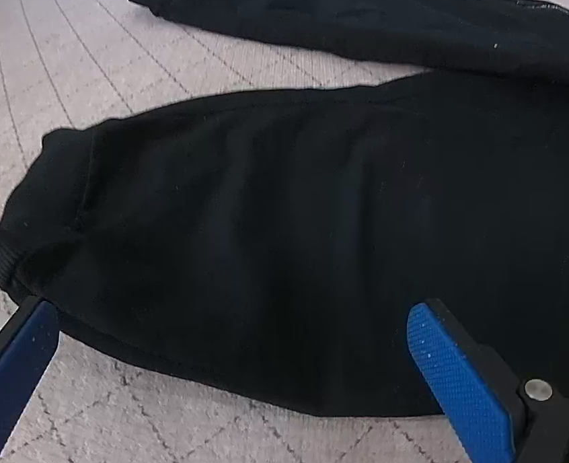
Point [224, 256] lies at roughly 16 cm from the camera.
The real-world distance between point [264, 192] and point [320, 430] is approximately 10 cm.
Going straight from point [224, 256] to point [189, 73] covers 14 cm.
From the viewpoint of this photo, point [216, 310] is 15 cm away.
Relative to the camera, point [189, 73] sits at a depth of 25 cm.
In camera coordinates, point [264, 192] has a depth of 18 cm.
Point [320, 430] is at a depth of 14 cm.
